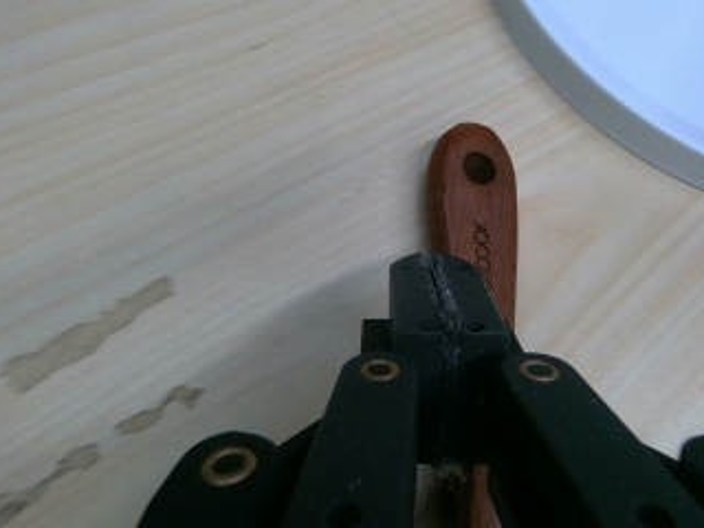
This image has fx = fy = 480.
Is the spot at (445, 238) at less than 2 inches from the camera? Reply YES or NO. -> NO
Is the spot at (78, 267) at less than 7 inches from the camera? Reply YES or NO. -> YES
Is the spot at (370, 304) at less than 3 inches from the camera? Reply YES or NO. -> NO
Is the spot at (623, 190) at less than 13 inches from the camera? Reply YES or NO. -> YES
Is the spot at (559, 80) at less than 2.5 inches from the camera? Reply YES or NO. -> NO
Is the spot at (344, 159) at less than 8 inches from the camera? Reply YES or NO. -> YES
